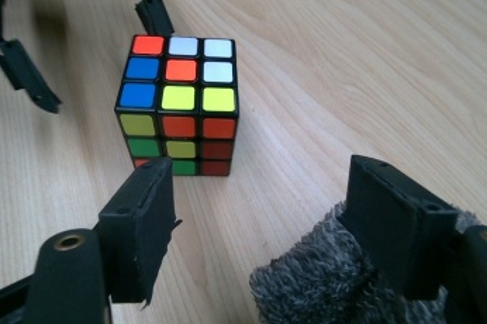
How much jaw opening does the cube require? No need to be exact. 0.06m
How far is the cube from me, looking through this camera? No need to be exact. 0.14m
